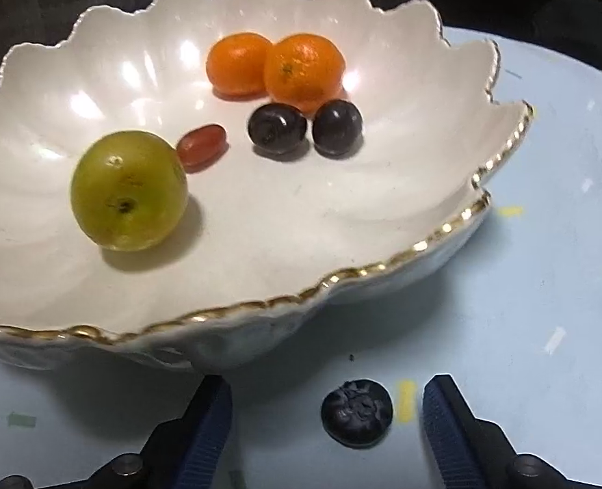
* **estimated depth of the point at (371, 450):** 12 cm.
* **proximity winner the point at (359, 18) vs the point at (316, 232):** The point at (316, 232).
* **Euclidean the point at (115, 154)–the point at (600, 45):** 48 cm.
